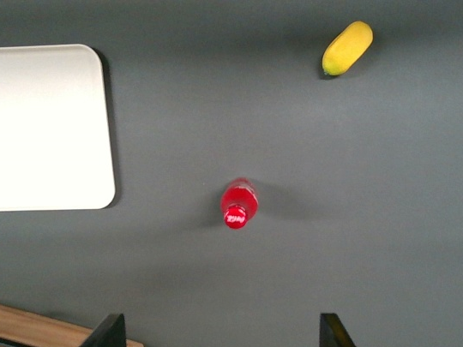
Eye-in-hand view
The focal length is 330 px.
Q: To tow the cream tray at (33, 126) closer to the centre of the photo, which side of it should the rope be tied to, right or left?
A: right
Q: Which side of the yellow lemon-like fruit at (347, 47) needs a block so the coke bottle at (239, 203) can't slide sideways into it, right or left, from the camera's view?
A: left
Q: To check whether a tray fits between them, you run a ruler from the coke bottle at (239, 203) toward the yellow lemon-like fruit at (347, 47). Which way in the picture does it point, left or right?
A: right
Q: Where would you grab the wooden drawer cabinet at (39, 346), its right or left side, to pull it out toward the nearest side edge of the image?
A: left
